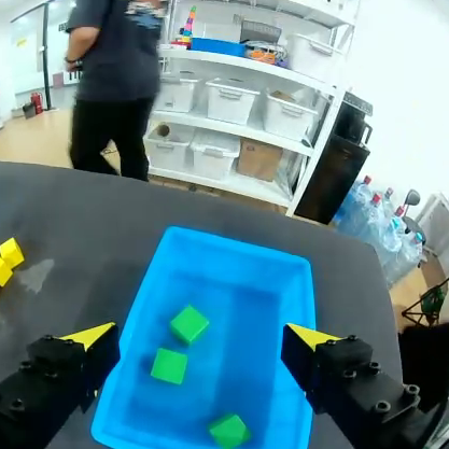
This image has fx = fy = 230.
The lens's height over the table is 253 millimeters.
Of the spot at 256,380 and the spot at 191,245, the spot at 256,380 is lower.
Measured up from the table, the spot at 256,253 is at 72 millimeters.
